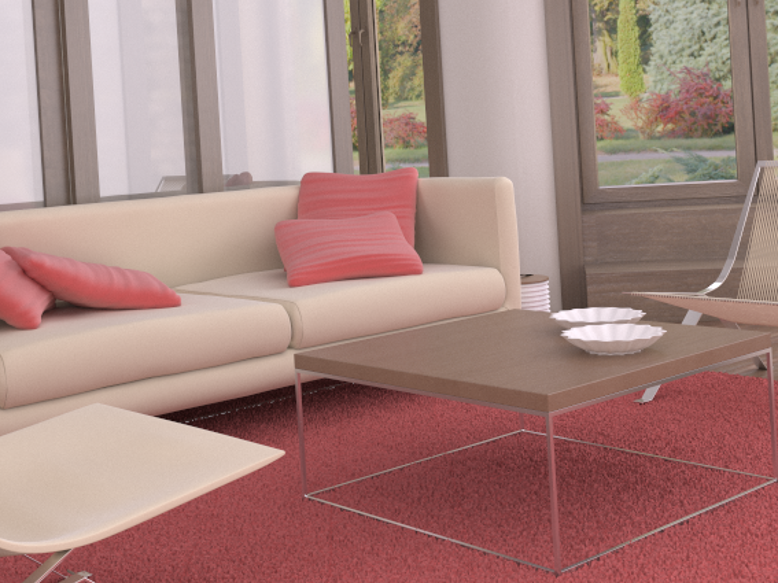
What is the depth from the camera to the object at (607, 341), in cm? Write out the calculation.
Edge pixels: (561, 335), (663, 335)
True span across the line of sight: about 24.5 cm
Apparent span = 663 - 561 = 102 px
Focal length: about 1220 px
Depth = focal length * true span / apparent span = 1220 * 24.5 / 102 = 293.0 cm
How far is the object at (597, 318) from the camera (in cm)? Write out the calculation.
Edge pixels: (552, 319), (643, 312)
True span across the line of sight: about 24.1 cm
Apparent span = sqrt((643 - 552)^2 + (319 - 312)^2) = 91 px
Depth = focal length * true span / apparent span = 1220 * 24.1 / 91 = 323.1 cm
